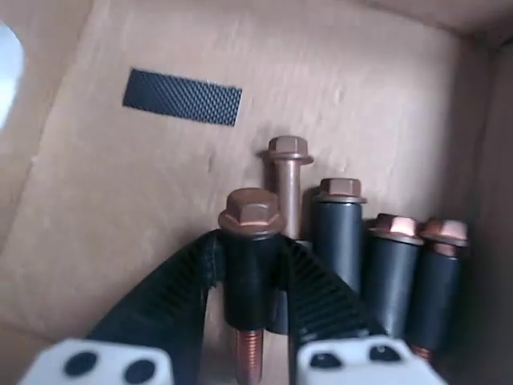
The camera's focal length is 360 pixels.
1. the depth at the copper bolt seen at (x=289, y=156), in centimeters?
About 14 cm.
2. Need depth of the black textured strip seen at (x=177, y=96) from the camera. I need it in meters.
Approximately 0.16 m.
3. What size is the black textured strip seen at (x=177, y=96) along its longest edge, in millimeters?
I'd guess 49 mm.
